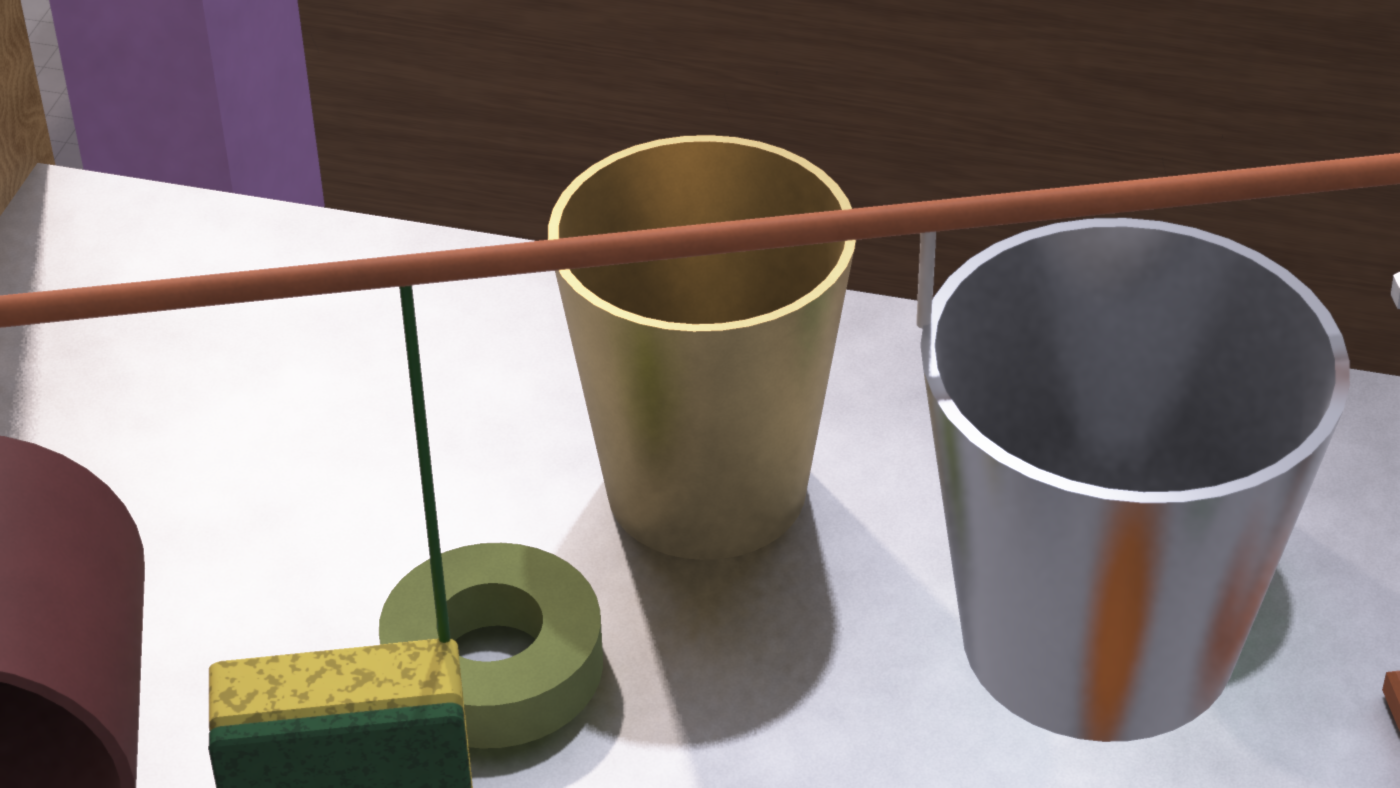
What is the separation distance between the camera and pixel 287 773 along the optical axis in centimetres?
64.8

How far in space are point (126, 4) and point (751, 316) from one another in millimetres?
1055

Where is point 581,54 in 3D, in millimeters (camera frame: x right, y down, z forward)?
(-55, -158, 1322)

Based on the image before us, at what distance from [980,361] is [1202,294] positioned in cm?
5.2

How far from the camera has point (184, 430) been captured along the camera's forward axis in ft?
3.099

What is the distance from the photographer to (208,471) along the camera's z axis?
93.0cm

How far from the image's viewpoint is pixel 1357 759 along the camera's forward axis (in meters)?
0.834

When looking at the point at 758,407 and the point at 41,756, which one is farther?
the point at 758,407

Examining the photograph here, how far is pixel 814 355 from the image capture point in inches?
33.32

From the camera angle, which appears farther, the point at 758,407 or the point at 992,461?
the point at 758,407

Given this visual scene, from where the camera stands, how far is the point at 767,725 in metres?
0.847

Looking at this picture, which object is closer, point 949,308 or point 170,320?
point 949,308

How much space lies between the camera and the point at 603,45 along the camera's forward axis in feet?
4.316

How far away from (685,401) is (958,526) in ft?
0.747

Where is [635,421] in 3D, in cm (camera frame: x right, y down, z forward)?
(-1.9, 0.8, 85.4)

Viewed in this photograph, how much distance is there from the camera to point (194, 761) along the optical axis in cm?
83.9

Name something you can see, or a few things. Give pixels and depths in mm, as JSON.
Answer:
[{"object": "cup", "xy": [1128, 408], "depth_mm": 665}]

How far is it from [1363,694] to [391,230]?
0.382m
